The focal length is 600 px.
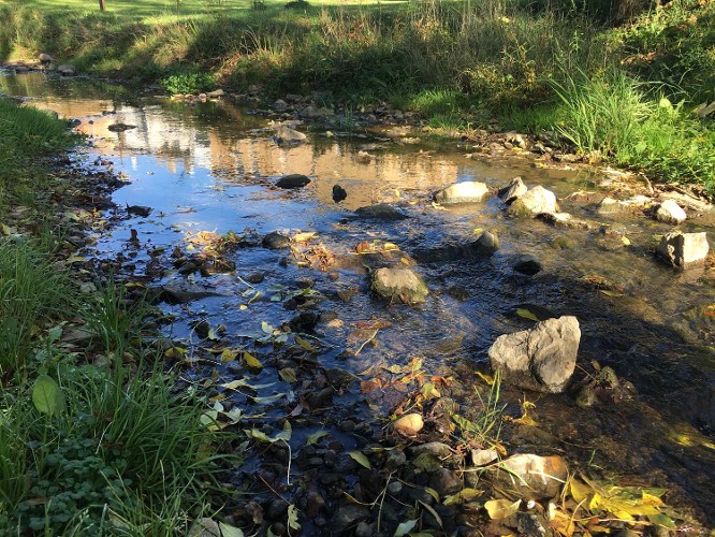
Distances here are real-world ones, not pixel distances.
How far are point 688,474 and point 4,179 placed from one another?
20.9ft

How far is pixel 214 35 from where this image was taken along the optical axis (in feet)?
56.9

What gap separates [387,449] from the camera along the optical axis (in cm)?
281

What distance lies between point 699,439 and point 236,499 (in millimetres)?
2232

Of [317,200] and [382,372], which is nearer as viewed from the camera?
[382,372]

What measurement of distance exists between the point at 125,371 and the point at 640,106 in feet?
24.4

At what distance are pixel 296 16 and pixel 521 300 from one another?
15721 mm

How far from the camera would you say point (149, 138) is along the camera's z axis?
402 inches

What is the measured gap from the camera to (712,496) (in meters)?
2.59

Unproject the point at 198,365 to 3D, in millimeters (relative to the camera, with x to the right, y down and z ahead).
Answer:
(-914, 557, 3455)

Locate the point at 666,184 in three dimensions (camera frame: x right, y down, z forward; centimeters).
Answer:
(360, -98, 702)

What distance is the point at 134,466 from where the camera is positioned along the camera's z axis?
7.52ft

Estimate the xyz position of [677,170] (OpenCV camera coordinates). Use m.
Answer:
(3.76, -1.15, 7.07)

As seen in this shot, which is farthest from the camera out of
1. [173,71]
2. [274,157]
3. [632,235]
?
[173,71]

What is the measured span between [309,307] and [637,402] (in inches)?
82.7

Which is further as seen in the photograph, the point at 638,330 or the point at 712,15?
the point at 712,15

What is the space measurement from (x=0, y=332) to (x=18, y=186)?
3782 millimetres

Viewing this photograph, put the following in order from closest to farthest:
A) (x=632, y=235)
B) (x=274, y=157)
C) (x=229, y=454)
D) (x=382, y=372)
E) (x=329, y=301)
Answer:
(x=229, y=454) < (x=382, y=372) < (x=329, y=301) < (x=632, y=235) < (x=274, y=157)

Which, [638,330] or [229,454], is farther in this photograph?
[638,330]

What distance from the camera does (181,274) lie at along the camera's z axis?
4.67 metres

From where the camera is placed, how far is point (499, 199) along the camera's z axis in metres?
6.66

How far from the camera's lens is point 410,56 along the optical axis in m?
12.5

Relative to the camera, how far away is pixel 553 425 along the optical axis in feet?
9.95
